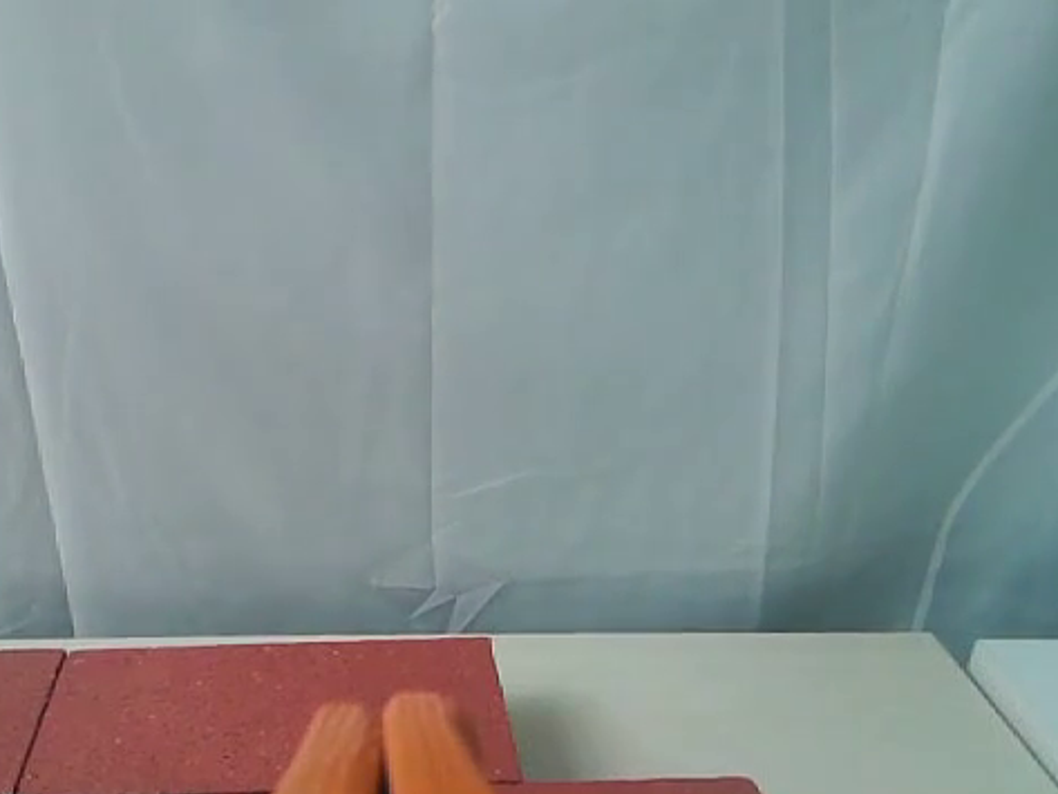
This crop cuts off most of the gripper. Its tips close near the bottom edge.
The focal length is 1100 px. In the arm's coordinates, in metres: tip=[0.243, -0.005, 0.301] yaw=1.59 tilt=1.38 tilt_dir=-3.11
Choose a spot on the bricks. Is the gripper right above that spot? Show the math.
Bricks: pixel (130, 783)
Going straight down, the gripper lands: below the picture
Error right in the picture ~ -0.126 m
Error up in the picture ~ 0.286 m
Picture right, in the arm's axes = (cos(yaw), sin(yaw)) = (cos(1.59), sin(1.59)) = (-0.019, 1.000)
Picture up, in the arm's axes = (-sin(yaw), cos(yaw)) = (-1.000, -0.019)
Move = error right * picture right + error up * picture up = -0.126 * (-0.019, 1.000) + 0.286 * (-1.000, -0.019) = (-0.284, -0.131) m
Target = tip + move = (0.243, -0.005) + (-0.284, -0.131) = (-0.041, -0.136) m
Distance to move = sqrt((-0.284)**2 + (-0.131)**2) = 0.313 m
Lined up (within 0.02 m)? 0.313 >= 0.02, so no
